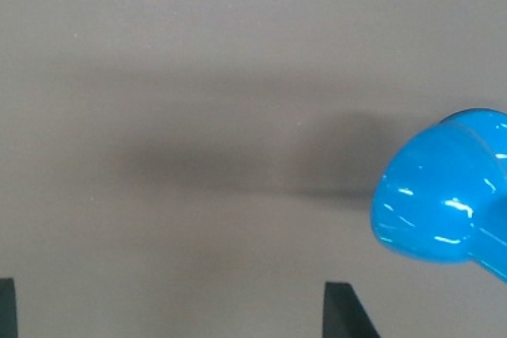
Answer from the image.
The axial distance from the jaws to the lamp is 19.8 cm.
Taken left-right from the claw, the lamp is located 18.0 cm right.
